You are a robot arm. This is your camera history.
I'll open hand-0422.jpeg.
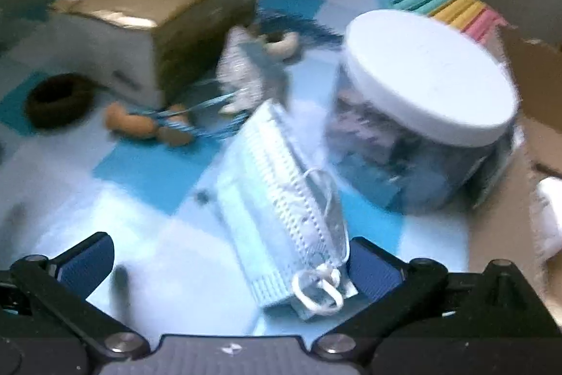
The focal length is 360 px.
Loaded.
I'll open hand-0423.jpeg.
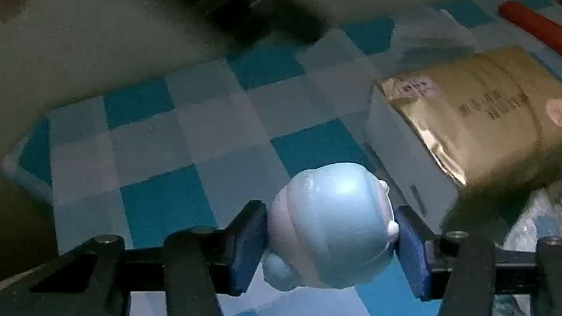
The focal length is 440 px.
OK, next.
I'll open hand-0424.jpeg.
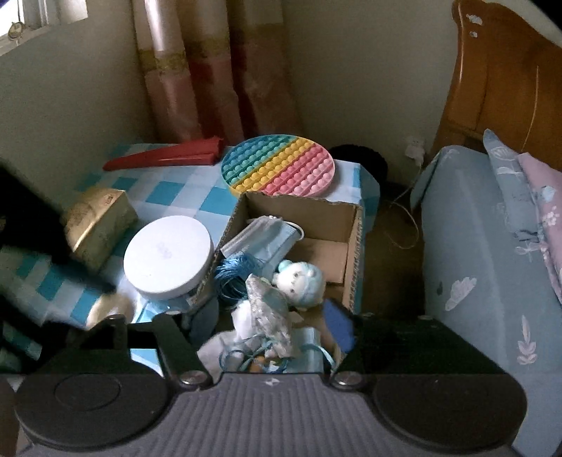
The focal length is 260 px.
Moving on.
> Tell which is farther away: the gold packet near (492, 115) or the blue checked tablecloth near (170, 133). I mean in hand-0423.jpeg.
blue checked tablecloth
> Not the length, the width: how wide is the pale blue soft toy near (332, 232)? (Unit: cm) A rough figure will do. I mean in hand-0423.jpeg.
4
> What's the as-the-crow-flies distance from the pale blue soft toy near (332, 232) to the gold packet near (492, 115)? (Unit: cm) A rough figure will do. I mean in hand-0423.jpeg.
17
